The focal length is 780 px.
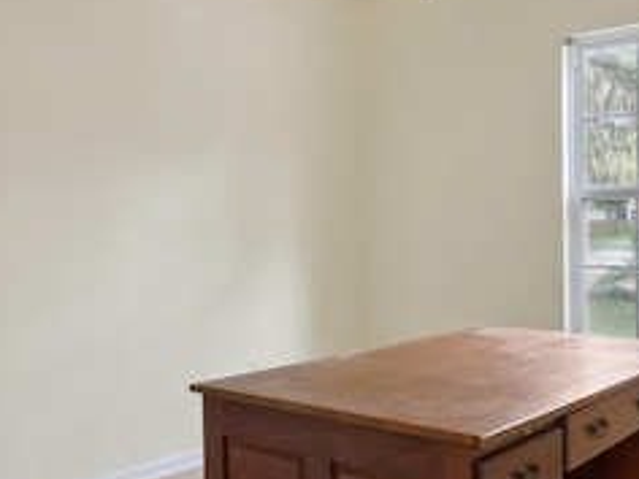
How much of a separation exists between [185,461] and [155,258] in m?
0.98

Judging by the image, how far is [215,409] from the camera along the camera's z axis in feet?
5.77

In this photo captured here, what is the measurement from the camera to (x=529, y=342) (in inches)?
93.9

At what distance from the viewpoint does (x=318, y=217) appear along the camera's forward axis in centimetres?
444

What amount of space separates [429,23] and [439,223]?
113 centimetres

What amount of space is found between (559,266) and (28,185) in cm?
252

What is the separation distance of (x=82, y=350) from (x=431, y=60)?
2462 millimetres

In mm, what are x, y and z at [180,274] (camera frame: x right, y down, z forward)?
(-665, 166, 3657)

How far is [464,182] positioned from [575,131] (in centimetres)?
63

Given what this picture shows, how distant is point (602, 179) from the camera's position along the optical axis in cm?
384

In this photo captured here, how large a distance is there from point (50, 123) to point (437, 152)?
2.14 metres

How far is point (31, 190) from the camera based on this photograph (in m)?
3.06

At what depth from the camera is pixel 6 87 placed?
2.97 meters

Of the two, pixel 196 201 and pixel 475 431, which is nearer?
pixel 475 431

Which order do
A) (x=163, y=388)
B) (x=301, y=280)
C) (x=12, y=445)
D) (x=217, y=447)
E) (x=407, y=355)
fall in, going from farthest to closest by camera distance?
(x=301, y=280)
(x=163, y=388)
(x=12, y=445)
(x=407, y=355)
(x=217, y=447)

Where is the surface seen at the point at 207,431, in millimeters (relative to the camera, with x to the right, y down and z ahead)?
(-261, 440, 1777)

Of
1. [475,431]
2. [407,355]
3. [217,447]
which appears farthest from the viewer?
[407,355]

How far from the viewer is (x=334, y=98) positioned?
4.54m

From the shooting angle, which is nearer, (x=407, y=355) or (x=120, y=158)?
(x=407, y=355)

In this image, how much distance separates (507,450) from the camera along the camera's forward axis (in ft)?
4.77

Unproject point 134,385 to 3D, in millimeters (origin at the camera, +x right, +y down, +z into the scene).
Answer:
(-831, 650, 3441)

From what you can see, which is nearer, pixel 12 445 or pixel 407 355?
pixel 407 355

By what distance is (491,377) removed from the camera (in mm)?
1842
